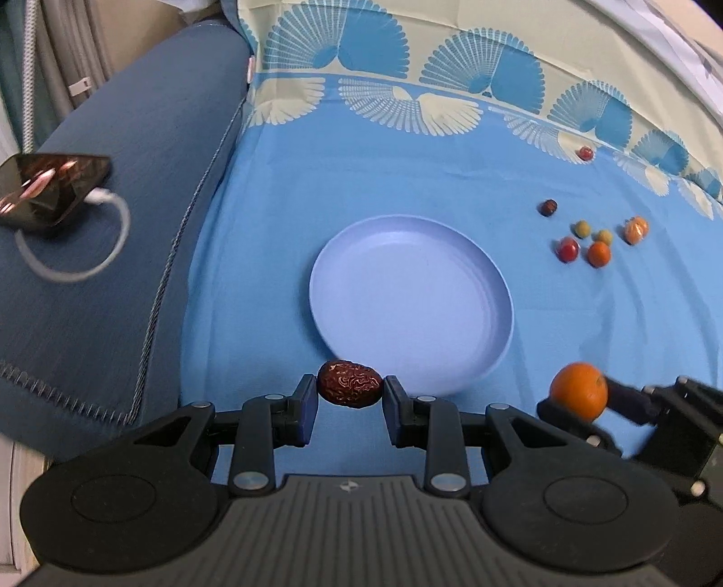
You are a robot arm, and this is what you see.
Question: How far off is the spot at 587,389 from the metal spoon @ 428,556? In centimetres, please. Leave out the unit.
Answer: not visible

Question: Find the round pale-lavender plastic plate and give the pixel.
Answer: 411,271

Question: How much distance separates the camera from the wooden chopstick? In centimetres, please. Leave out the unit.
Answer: not in the image

